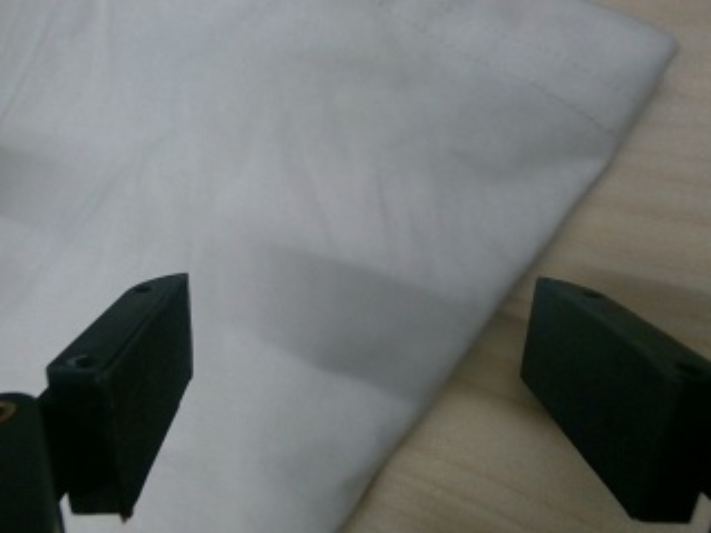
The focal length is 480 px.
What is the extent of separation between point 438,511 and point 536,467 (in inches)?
1.02

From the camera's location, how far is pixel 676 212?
0.111 m

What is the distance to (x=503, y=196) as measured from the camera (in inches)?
4.47

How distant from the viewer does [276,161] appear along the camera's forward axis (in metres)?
0.126

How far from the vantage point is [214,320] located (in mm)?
132

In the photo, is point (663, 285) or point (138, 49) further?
point (138, 49)

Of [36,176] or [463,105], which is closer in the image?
[463,105]

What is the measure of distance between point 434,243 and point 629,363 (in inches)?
2.06

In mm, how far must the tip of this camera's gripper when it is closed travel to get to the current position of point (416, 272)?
17

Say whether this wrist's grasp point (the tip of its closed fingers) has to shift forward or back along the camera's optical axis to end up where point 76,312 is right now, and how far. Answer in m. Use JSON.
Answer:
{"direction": "forward", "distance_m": 0.031}

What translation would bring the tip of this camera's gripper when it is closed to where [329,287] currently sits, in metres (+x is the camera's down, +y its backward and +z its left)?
(-0.001, -0.008, 0.005)

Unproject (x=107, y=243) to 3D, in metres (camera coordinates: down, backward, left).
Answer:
(-0.007, -0.142, 0.077)

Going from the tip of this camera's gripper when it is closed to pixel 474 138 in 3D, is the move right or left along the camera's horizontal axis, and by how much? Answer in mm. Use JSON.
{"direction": "right", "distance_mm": 29}

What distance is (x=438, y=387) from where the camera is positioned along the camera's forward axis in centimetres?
11.6

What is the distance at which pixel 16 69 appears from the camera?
0.519 ft

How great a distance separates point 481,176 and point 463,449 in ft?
0.215

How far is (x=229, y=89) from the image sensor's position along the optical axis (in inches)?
5.05

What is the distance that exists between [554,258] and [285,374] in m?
0.071

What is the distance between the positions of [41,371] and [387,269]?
118mm

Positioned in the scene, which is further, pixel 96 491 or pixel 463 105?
pixel 463 105

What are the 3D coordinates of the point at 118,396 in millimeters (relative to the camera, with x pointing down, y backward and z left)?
(17, -61, 31)

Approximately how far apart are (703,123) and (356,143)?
0.075 metres

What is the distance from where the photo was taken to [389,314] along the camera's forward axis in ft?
0.381

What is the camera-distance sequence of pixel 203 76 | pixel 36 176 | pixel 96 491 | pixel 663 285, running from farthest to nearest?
pixel 36 176 → pixel 203 76 → pixel 663 285 → pixel 96 491

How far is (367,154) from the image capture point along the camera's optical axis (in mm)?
120

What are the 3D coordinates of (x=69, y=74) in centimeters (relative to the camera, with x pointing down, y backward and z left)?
(-6.6, -15.7, 9.8)

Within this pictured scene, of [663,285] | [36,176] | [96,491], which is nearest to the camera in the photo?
[96,491]
